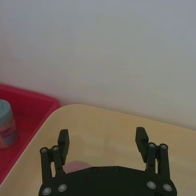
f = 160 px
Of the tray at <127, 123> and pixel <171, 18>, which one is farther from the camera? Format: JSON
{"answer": "tray at <127, 123>"}
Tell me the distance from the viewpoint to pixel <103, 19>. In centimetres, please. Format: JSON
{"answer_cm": 21.4}
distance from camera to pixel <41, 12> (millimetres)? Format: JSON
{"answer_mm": 228}
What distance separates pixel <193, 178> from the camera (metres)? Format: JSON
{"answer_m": 0.266}
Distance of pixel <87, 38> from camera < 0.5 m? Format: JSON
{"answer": true}
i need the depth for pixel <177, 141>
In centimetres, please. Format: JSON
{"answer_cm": 26.7}
